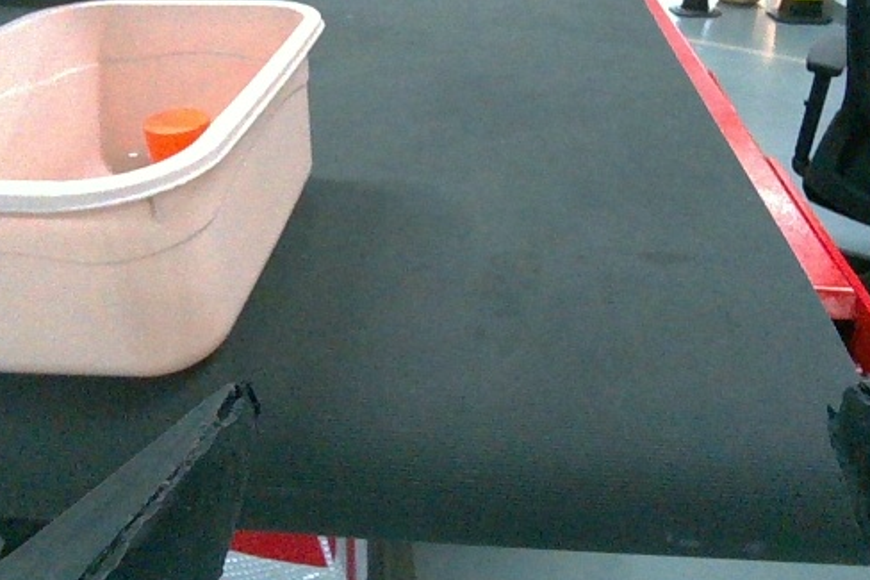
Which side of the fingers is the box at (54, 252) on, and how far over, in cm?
Approximately 21.7 centimetres to the left.
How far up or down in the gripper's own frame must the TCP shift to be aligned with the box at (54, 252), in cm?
It's 10.9 centimetres down in the gripper's frame.
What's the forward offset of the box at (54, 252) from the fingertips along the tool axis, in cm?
The box at (54, 252): 22.1 centimetres.
